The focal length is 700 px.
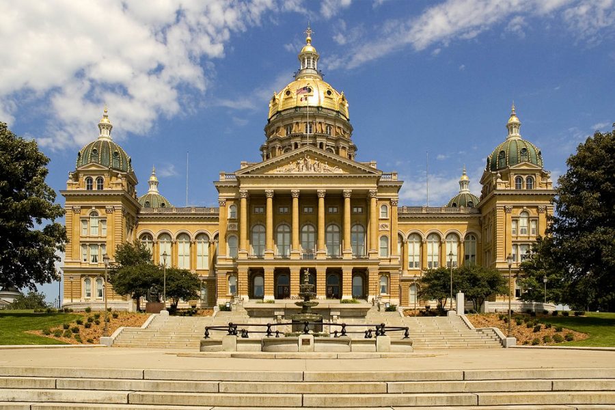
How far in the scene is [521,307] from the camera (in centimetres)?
7706

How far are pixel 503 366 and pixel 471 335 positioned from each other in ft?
87.6

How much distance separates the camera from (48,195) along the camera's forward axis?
55094mm

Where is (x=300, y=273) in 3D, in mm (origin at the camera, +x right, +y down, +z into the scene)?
(-792, 7580, 76812)

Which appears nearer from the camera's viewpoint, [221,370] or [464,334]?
[221,370]

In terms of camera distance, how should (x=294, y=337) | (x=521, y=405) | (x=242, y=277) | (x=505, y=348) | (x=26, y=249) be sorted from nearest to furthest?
(x=521, y=405) < (x=294, y=337) < (x=505, y=348) < (x=26, y=249) < (x=242, y=277)

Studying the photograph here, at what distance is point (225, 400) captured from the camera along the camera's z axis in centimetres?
1650

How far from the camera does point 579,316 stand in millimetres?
59938

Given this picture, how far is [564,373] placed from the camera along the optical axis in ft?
58.8

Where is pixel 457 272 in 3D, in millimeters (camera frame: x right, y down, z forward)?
(15397, 6909, 71438)

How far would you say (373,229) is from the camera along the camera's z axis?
256 feet

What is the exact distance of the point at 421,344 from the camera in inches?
1731

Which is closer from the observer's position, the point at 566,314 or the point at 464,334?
the point at 464,334

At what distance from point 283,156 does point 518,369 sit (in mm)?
60169

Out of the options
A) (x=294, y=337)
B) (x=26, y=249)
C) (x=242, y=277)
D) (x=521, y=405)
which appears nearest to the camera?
(x=521, y=405)

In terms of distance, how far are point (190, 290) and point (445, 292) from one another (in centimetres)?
2647

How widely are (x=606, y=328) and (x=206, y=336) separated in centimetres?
2900

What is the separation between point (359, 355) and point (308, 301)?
9.89m

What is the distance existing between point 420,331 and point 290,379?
33.1 m

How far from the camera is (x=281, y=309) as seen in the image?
57844mm

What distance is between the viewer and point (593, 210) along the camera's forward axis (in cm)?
5228

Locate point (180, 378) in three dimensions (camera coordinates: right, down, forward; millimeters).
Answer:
(-3230, 4432, 17734)

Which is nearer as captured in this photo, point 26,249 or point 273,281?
point 26,249
